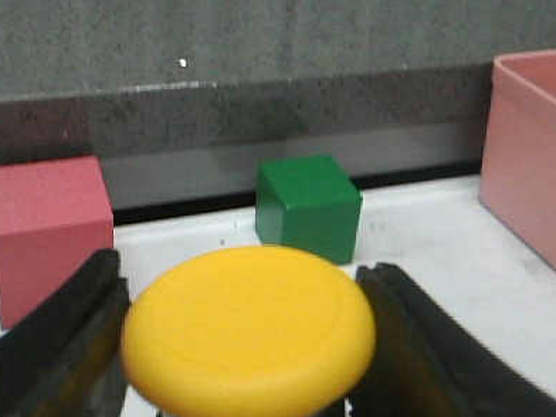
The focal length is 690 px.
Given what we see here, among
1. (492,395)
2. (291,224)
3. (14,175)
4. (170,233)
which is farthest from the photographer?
(170,233)

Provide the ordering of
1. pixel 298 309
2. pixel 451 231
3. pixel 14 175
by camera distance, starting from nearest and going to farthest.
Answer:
pixel 298 309
pixel 14 175
pixel 451 231

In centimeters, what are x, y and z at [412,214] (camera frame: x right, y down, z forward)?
(9.1, 0.4, 47.8)

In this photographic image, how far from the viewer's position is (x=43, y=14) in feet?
1.537

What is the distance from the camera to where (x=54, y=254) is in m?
0.345

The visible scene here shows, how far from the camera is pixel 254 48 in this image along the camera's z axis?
1.479 feet

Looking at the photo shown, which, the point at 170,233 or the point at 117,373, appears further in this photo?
the point at 170,233

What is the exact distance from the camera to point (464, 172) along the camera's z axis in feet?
1.730

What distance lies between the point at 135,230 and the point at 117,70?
101 millimetres

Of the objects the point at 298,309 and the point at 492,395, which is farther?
the point at 298,309

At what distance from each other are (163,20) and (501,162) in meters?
0.249

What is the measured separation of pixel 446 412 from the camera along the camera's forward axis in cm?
8.4

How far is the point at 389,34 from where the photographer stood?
0.494 meters

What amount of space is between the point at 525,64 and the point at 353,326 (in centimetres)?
40.2

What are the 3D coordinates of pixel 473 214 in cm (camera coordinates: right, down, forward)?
(13.3, 0.4, 48.4)

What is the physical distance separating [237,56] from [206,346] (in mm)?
361

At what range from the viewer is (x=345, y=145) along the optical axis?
0.470 m

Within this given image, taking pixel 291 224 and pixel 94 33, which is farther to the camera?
pixel 94 33

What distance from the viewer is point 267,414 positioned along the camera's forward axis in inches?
3.64

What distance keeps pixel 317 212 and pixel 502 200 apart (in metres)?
0.145

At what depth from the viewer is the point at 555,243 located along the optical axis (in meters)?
0.433

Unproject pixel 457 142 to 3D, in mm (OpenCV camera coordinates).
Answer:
(129, -48, 506)
